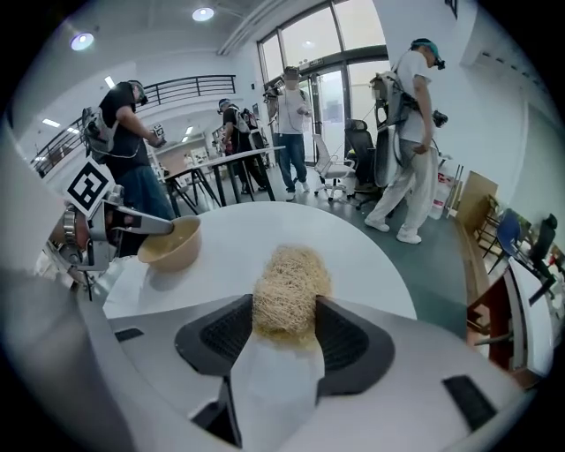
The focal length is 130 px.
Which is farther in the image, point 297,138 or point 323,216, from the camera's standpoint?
point 297,138

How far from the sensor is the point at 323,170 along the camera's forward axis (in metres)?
1.550

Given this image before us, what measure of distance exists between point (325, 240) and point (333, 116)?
11.273ft

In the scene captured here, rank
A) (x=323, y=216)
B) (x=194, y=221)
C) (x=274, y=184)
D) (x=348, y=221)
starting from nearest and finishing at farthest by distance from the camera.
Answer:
1. (x=194, y=221)
2. (x=323, y=216)
3. (x=348, y=221)
4. (x=274, y=184)

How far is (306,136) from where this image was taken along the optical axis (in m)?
3.018

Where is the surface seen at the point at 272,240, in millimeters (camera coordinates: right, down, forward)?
(-19, 20, 235)

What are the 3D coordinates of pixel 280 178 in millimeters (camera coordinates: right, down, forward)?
(-57, -1122, 2839)

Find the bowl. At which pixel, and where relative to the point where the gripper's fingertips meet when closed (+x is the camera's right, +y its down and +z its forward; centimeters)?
(172, 244), offset (-20.7, -2.3, 10.7)

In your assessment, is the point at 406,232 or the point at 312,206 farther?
the point at 312,206

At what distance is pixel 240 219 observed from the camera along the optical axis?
0.298 metres

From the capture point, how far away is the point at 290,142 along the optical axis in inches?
60.49

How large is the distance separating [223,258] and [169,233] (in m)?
0.122

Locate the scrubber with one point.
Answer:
(290, 296)

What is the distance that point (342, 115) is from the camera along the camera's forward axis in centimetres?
217.3

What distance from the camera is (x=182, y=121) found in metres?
2.891

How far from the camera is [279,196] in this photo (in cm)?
206.4

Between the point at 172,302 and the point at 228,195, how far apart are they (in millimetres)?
2685

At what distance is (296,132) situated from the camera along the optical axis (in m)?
1.455

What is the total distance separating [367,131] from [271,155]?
3.137 m
